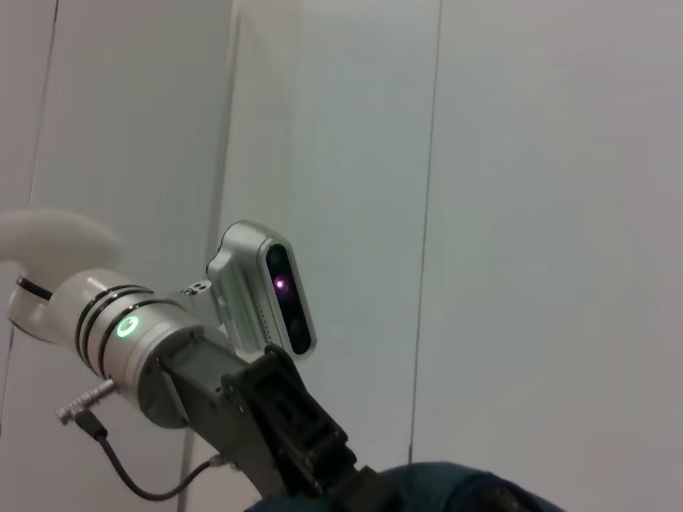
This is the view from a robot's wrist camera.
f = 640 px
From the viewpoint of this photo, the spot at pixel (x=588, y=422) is 513 millimeters away.
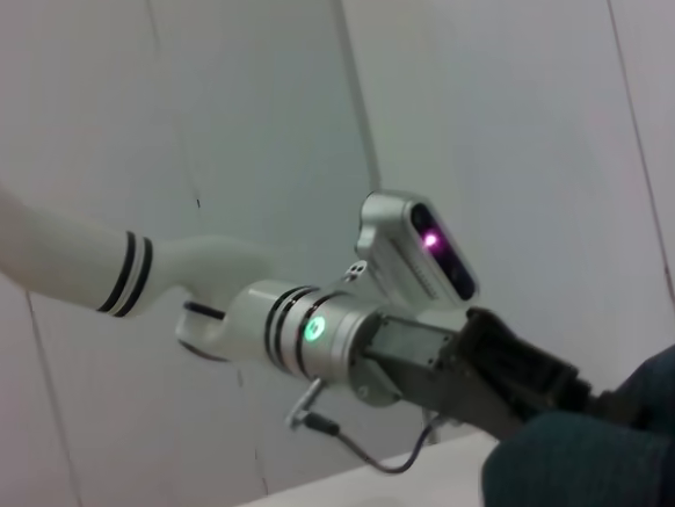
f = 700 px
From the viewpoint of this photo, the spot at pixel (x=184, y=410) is 1389 millimeters away.
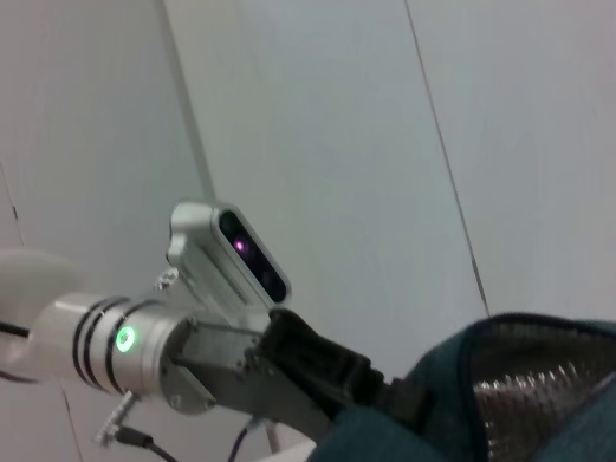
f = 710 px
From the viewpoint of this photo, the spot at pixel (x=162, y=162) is 1415 millimeters away.
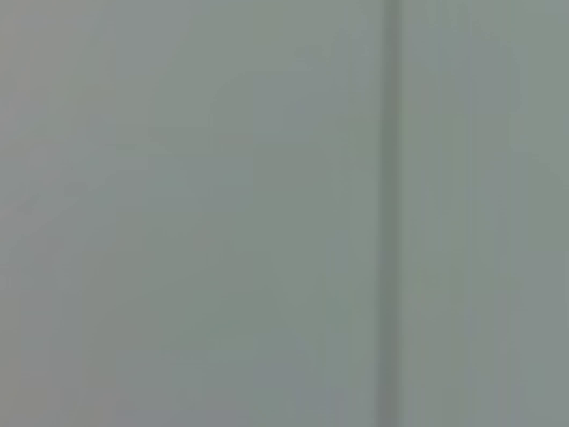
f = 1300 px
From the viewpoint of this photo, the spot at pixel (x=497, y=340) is 494 millimeters away.
